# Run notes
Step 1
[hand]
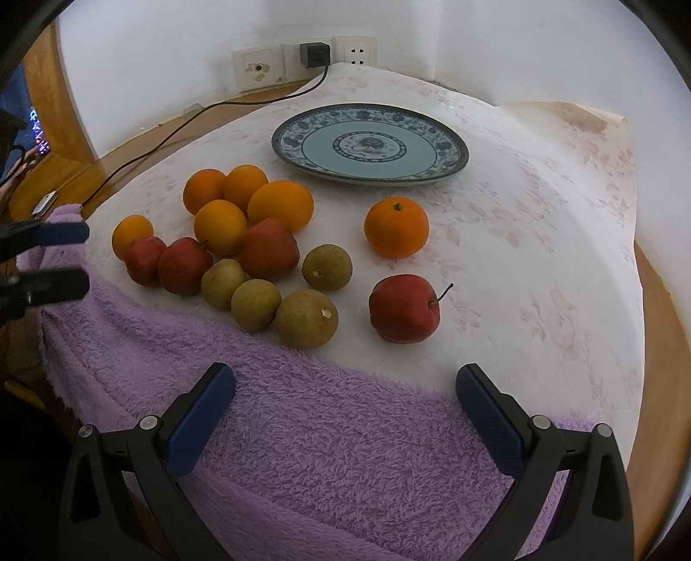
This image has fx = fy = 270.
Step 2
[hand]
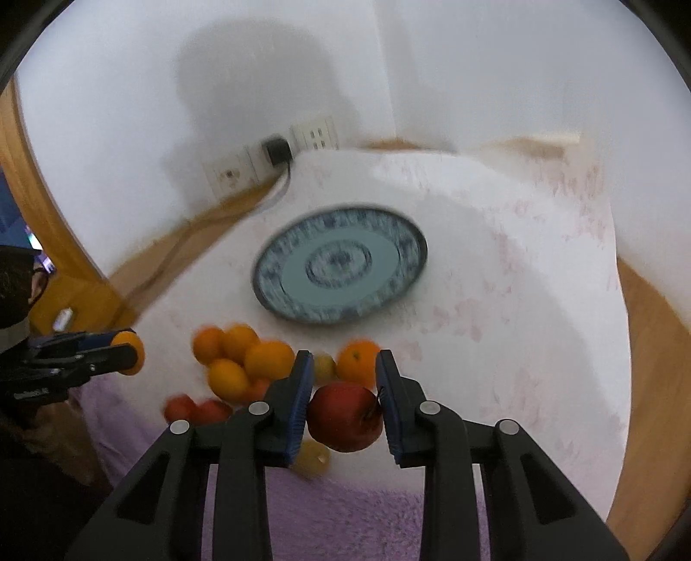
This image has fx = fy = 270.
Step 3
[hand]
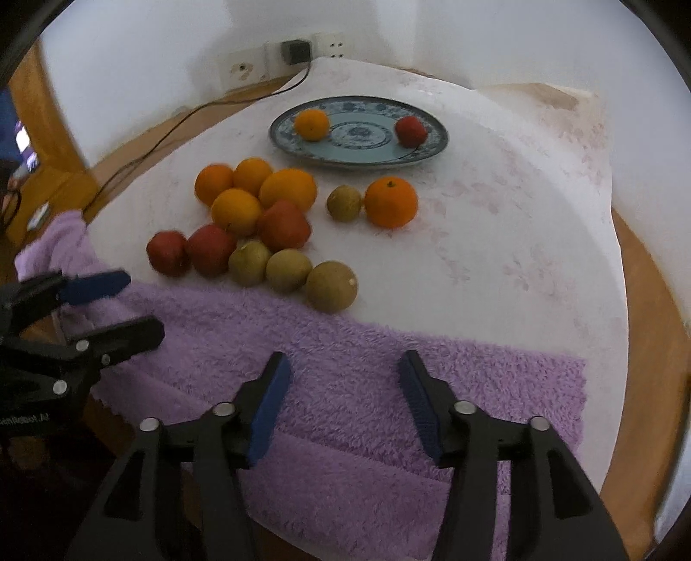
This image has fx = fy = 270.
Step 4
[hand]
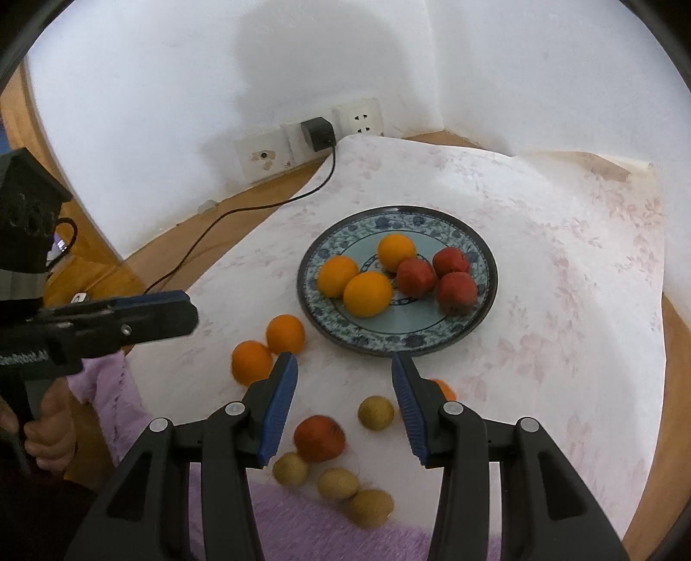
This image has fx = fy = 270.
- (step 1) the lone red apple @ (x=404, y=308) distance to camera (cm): 10.4
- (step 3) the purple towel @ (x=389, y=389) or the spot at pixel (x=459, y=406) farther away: purple towel @ (x=389, y=389)
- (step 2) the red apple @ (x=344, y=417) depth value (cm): 9.3
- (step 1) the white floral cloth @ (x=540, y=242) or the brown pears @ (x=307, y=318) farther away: white floral cloth
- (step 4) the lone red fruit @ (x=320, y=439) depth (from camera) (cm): 13.8
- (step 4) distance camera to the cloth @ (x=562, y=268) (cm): 20.5
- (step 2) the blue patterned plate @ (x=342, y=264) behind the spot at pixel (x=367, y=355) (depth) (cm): 10.1
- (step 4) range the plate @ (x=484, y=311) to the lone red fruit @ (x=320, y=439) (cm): 14.3
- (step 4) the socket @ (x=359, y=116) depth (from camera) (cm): 41.2
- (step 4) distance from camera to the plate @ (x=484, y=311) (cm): 17.7
